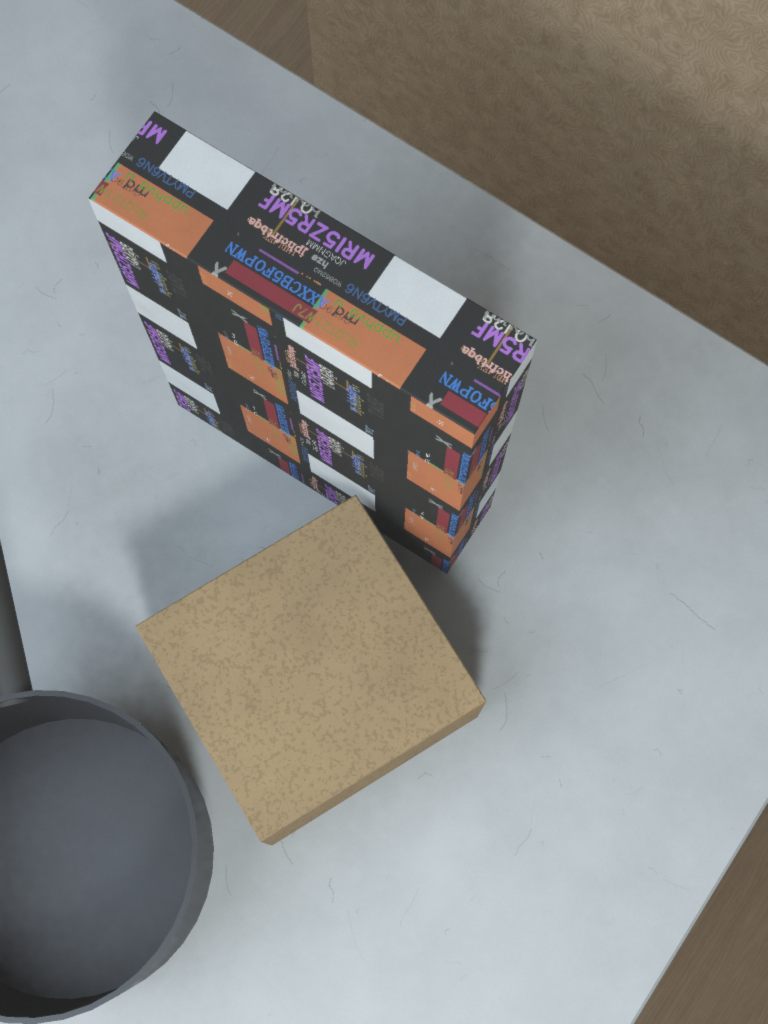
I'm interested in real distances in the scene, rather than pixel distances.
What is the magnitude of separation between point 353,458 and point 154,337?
13.0cm

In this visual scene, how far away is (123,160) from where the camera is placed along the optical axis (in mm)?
647

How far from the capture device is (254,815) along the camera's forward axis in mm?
779

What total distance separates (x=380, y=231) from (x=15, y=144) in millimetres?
250

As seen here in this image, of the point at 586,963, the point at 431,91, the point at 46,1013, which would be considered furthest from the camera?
the point at 431,91

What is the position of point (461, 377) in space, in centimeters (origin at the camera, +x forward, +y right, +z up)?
(62.2, 3.3, 5.7)

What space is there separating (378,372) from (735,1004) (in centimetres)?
117.7

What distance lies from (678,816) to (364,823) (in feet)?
0.606

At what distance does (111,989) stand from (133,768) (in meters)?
0.125

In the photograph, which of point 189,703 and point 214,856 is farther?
point 214,856

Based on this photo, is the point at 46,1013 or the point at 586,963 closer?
the point at 46,1013

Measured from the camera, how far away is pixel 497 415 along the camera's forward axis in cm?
65.4

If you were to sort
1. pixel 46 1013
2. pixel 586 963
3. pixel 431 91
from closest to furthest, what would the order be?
pixel 46 1013 < pixel 586 963 < pixel 431 91

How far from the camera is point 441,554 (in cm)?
85.6

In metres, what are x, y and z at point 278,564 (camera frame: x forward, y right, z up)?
(0.812, -0.059, -0.029)

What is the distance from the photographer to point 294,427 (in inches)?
31.23

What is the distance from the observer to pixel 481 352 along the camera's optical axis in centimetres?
62.5

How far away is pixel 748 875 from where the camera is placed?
1602 mm

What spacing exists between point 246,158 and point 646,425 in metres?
0.316

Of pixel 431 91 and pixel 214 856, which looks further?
pixel 431 91

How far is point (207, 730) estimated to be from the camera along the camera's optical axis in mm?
790

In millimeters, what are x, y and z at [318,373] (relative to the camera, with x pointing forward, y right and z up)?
(673, -30, 64)

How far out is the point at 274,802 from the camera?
780mm
